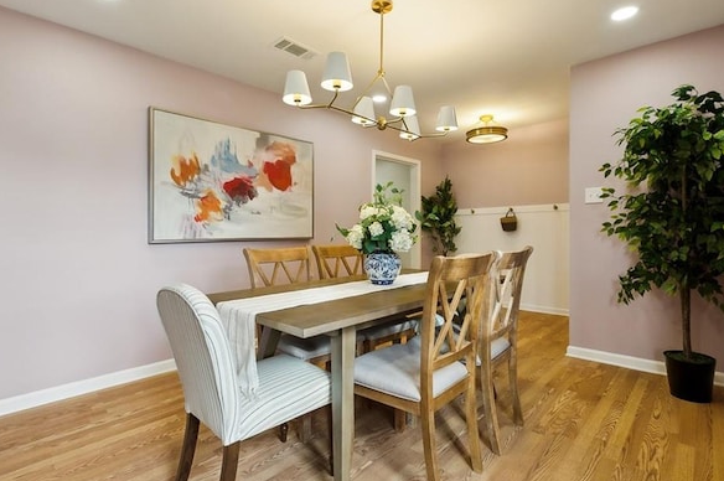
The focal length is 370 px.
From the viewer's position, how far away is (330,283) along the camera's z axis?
2.25 metres

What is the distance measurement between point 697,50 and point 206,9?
317cm

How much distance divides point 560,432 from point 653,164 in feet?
5.51

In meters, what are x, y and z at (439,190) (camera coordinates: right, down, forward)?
(1.10, -0.71, 5.21)

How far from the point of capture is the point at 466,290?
1.54 m

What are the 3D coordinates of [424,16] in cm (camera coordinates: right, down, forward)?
(38, -136, 222)

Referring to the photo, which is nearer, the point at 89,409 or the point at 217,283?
the point at 89,409

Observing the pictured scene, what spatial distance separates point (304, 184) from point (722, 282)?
10.7 ft

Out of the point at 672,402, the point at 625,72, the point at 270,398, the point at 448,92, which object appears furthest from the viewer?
the point at 448,92

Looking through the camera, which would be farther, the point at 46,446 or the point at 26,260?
the point at 26,260

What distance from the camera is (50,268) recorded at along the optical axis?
7.68 ft

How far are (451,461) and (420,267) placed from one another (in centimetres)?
369

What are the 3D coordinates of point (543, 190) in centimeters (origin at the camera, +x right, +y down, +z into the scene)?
(224, -62, 449)

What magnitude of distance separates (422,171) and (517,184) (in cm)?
126

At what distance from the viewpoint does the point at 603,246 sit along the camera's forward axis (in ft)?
9.13

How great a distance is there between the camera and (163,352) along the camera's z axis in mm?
2824

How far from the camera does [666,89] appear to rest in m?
2.52

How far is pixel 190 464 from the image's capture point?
4.74 feet

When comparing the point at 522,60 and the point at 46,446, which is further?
the point at 522,60

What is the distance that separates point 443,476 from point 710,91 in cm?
288

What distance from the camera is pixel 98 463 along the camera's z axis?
1.70 m

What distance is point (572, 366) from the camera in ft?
8.97

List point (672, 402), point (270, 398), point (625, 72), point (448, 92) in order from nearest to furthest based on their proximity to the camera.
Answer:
point (270, 398), point (672, 402), point (625, 72), point (448, 92)
